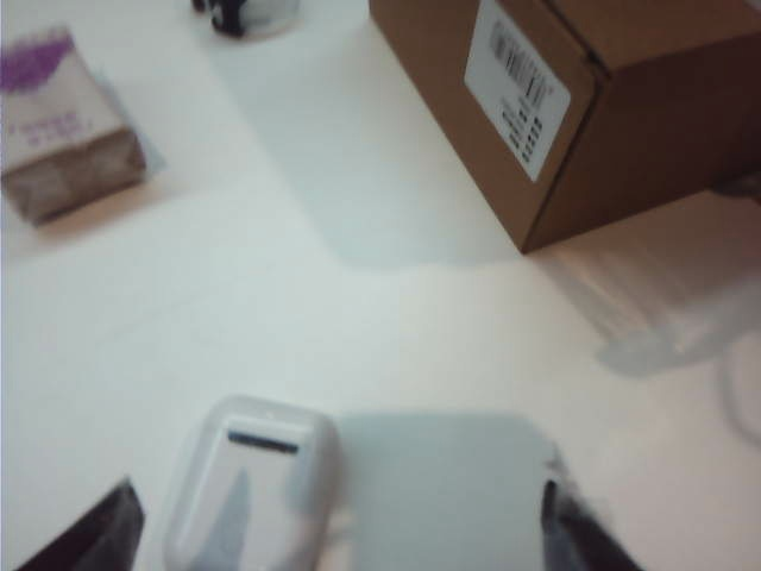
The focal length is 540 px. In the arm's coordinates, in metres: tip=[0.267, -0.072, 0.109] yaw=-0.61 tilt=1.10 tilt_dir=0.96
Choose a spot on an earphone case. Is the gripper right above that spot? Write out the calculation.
Earphone case: at (250, 488)
Going straight down, the gripper lands at: (352, 566)
Gap right in the picture ≈ -0.030 m
Gap up in the picture ≈ 0.017 m
Picture right, in the arm's axes = (cos(yaw), sin(yaw)) = (cos(-0.61), sin(-0.61)) = (0.820, -0.573)
Picture up, in the arm's axes = (-sin(yaw), cos(yaw)) = (0.573, 0.820)
Move = gap right · picture right + gap up · picture up = -0.030 · (0.820, -0.573) + 0.017 · (0.573, 0.820) = (-0.015, 0.031) m
Target = tip + move = (0.267, -0.072) + (-0.015, 0.031) = (0.252, -0.041) m
Length of the move = √((-0.015)² + 0.031²) = 0.034 m
Lined up (within 0.02 m)? 0.034 ≥ 0.02, so no
